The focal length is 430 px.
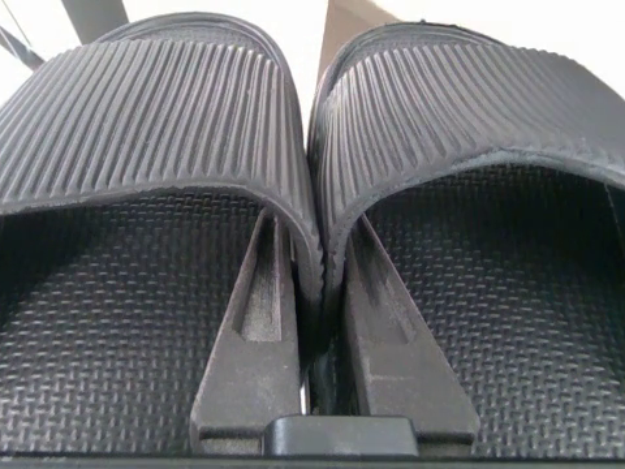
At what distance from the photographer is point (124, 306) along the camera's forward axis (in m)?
0.109

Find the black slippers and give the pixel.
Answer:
(166, 117)

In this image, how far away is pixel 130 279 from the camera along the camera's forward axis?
0.112 m

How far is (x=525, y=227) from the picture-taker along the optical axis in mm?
130

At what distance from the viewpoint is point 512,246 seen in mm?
127

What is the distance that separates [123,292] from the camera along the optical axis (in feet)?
0.363
